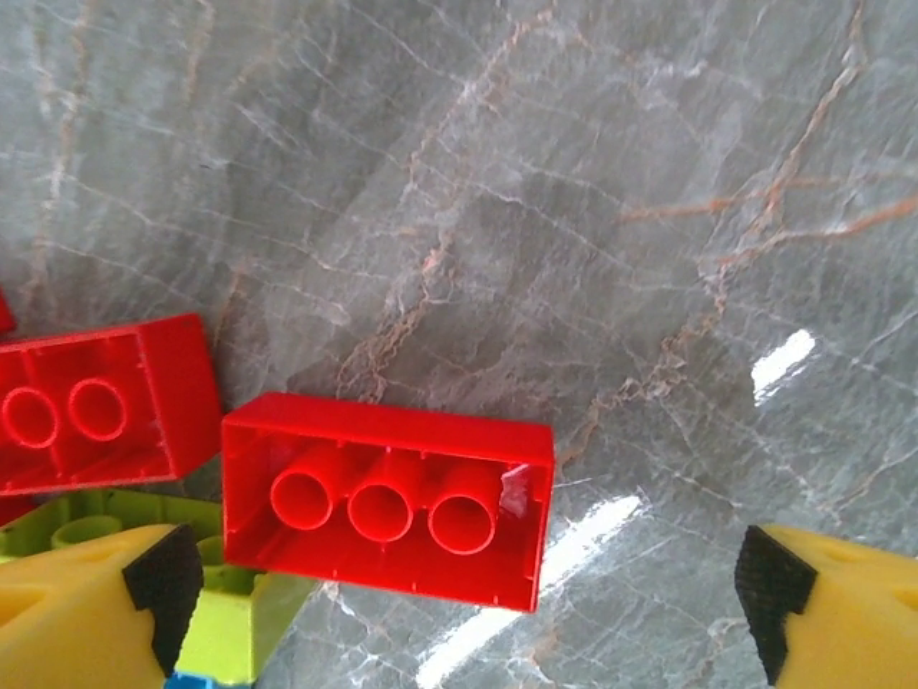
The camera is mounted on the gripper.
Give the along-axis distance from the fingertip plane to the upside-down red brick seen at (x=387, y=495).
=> approximately 2.1 cm
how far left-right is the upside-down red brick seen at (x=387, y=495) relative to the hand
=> 1.6 cm left
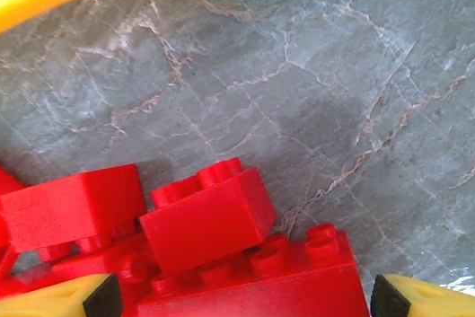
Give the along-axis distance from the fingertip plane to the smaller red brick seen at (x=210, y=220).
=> approximately 1.0 cm
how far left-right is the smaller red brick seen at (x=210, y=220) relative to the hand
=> 1.0 cm left
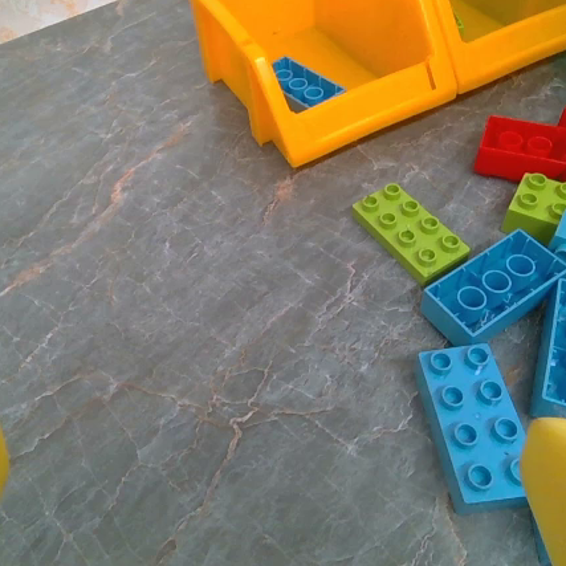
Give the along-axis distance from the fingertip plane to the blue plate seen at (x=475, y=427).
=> approximately 8.7 cm
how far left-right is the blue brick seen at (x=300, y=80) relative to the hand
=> 2.5 cm right
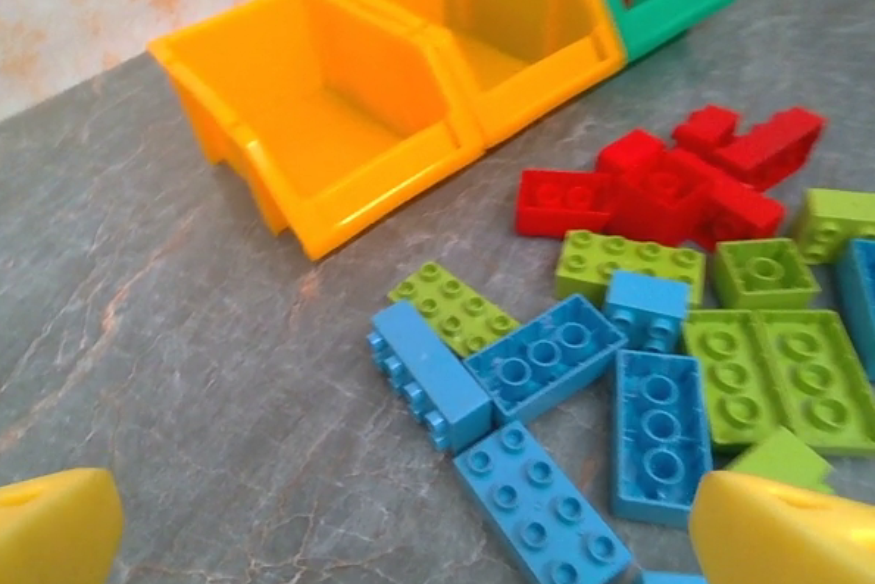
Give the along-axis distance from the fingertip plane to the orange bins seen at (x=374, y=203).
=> approximately 22.4 cm
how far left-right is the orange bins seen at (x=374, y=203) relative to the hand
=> 1.7 cm left
